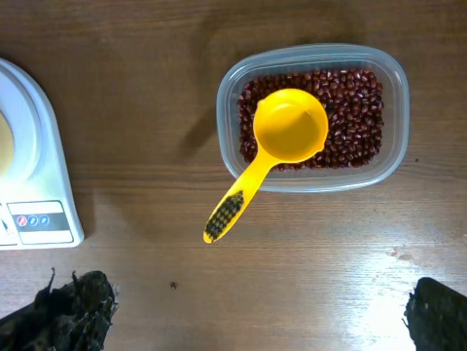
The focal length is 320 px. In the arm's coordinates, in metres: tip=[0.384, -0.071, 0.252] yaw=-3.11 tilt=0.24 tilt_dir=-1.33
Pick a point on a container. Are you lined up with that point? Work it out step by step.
Container: pixel (304, 58)
Where the gripper would land: (276, 169)
Gap right in the picture ~ 0.021 m
Gap up in the picture ~ 0.097 m
Picture right, in the arm's axes = (cos(yaw), sin(yaw)) = (cos(-3.11), sin(-3.11)) = (-1.000, -0.032)
Picture up, in the arm's axes = (-sin(yaw), cos(yaw)) = (0.032, -1.000)
Move = gap right * picture right + gap up * picture up = 0.021 * (-1.000, -0.032) + 0.097 * (0.032, -1.000) = (-0.018, -0.098) m
New position = tip + move = (0.384, -0.071) + (-0.018, -0.098) = (0.366, -0.169) m
Length of the move = sqrt((-0.018)**2 + (-0.098)**2) = 0.100 m
Lined up (within 0.02 m)? 0.100 >= 0.02, so no
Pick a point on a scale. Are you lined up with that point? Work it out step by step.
Scale: pixel (17, 215)
Where the gripper would land: (276, 169)
Gap right in the picture ~ -0.302 m
Gap up in the picture ~ -0.064 m
Picture right, in the arm's axes = (cos(yaw), sin(yaw)) = (cos(-3.11), sin(-3.11)) = (-1.000, -0.032)
Picture up, in the arm's axes = (-sin(yaw), cos(yaw)) = (0.032, -1.000)
Move = gap right * picture right + gap up * picture up = -0.302 * (-1.000, -0.032) + (-0.064) * (0.032, -1.000) = (0.300, 0.074) m
New position = tip + move = (0.384, -0.071) + (0.300, 0.074) = (0.684, 0.003) m
Length of the move = sqrt(0.300**2 + 0.074**2) = 0.309 m
Lined up (within 0.02 m)? 0.309 >= 0.02, so no
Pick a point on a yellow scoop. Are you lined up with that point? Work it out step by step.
Yellow scoop: pixel (291, 126)
Where the gripper would land: (276, 169)
Gap right in the picture ~ 0.012 m
Gap up in the picture ~ 0.043 m
Picture right, in the arm's axes = (cos(yaw), sin(yaw)) = (cos(-3.11), sin(-3.11)) = (-1.000, -0.032)
Picture up, in the arm's axes = (-sin(yaw), cos(yaw)) = (0.032, -1.000)
Move = gap right * picture right + gap up * picture up = 0.012 * (-1.000, -0.032) + 0.043 * (0.032, -1.000) = (-0.011, -0.043) m
New position = tip + move = (0.384, -0.071) + (-0.011, -0.043) = (0.373, -0.114) m
Length of the move = sqrt((-0.011)**2 + (-0.043)**2) = 0.044 m
Lined up (within 0.02 m)? 0.044 >= 0.02, so no
